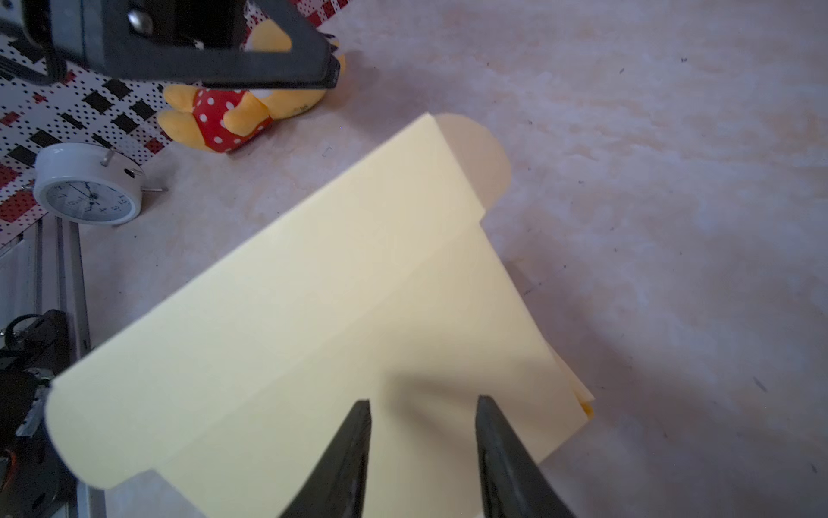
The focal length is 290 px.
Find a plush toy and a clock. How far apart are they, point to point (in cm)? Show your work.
Plush toy: pixel (219, 115), depth ≈ 31.9 cm
Clock: pixel (87, 186), depth ≈ 31.9 cm
Offset across the image ≈ 16.2 cm
Depth offset = 31.9 − 31.9 = 0.0 cm
Total distance = √(offset across the image² + depth offset²) = √(16.2² + 0.0²) = 16.2 cm
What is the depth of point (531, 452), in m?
0.126
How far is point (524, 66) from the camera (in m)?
0.304
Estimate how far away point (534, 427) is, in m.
0.124
